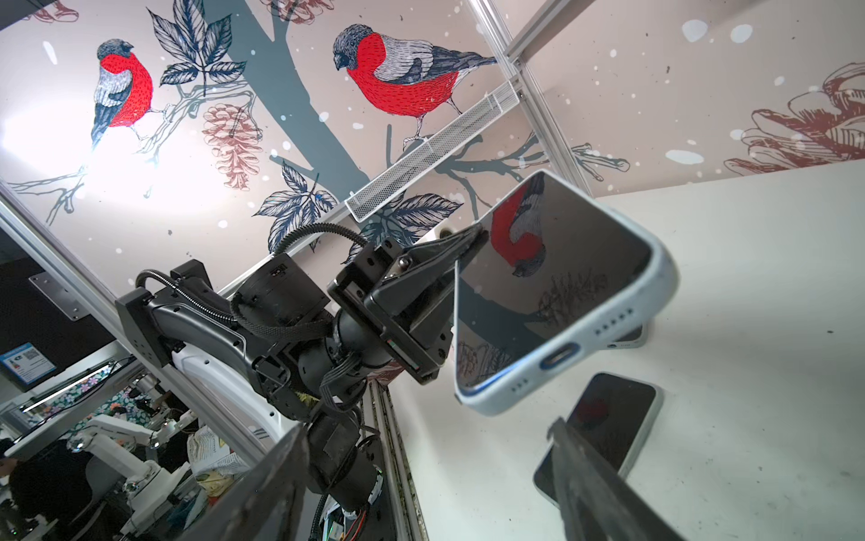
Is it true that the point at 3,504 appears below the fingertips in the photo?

Yes.

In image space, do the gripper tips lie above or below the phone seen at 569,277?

Below.

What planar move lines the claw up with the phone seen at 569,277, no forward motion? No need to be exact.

Right: 4 cm, then up: 4 cm.

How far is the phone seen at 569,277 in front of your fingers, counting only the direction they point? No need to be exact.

2 cm.

